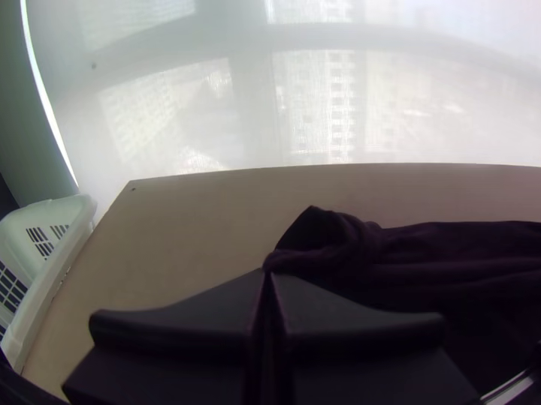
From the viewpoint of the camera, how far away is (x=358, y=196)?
0.883 ft

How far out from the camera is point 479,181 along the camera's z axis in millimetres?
262

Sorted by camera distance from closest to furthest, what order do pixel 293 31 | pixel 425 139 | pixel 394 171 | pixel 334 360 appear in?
1. pixel 334 360
2. pixel 394 171
3. pixel 293 31
4. pixel 425 139

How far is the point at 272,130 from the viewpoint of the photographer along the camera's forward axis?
527 mm

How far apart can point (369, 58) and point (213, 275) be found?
47.3 centimetres

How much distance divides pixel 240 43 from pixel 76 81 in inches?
16.00

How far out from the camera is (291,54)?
43.0cm

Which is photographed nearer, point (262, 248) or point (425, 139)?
point (262, 248)

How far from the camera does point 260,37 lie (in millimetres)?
409

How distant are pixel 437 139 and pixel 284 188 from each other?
44.5 cm

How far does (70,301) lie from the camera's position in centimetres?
18.8

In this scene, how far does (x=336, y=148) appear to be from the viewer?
0.55 metres

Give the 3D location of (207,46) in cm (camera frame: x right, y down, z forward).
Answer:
(-11.8, -29.9, 41.8)

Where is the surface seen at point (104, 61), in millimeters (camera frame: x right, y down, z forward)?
(-360, -310, 417)

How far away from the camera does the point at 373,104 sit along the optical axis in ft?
1.57

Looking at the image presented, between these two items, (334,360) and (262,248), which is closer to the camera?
(334,360)

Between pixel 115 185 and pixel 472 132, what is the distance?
0.94 m

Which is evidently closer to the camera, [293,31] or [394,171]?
[394,171]

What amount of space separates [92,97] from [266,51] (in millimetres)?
412

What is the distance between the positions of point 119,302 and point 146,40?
479 millimetres

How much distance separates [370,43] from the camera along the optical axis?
40.5cm

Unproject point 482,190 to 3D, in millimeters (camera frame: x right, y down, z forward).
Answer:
(271, -17, 248)

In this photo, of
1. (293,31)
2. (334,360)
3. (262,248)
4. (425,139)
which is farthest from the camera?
(425,139)
